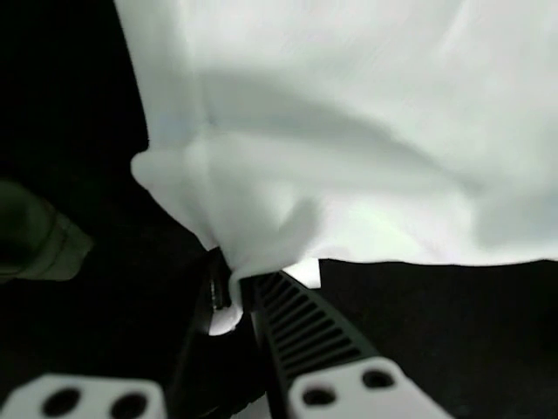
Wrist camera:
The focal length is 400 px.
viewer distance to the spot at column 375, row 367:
85 millimetres
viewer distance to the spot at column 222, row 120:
141 millimetres
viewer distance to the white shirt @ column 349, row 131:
146 millimetres
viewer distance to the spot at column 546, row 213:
159 millimetres
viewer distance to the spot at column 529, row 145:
152 millimetres
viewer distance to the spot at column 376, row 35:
134 millimetres
